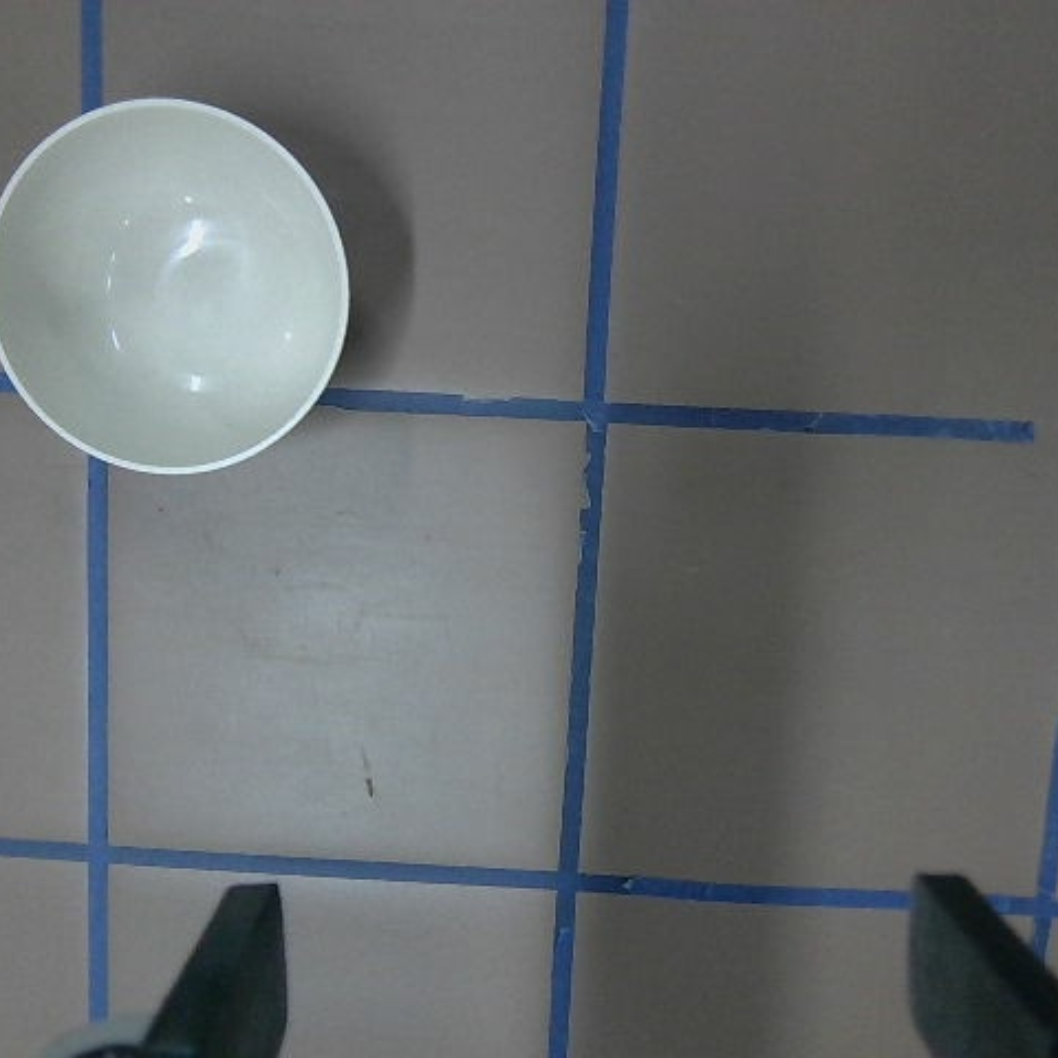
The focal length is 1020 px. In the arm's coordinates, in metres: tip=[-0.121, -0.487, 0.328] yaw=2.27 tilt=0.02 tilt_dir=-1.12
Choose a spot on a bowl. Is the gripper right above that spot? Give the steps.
Bowl: pixel (164, 274)
Spot straight below the gripper: (556, 576)
Offset right in the image ≈ -0.181 m
Offset up in the image ≈ 0.148 m
Image right, in the arm's axes = (cos(yaw), sin(yaw)) = (cos(2.27), sin(2.27)) = (-0.644, 0.765)
Image up, in the arm's axes = (-sin(yaw), cos(yaw)) = (-0.765, -0.644)
Move = offset right · image right + offset up · image up = -0.181 · (-0.644, 0.765) + 0.148 · (-0.765, -0.644) = (0.003, -0.234) m
Goal = tip + move = (-0.121, -0.487) + (0.003, -0.234) = (-0.118, -0.721) m
Distance to move = √(0.003² + (-0.234)²) = 0.234 m
Lined up (within 0.02 m)? 0.234 ≥ 0.02, so no
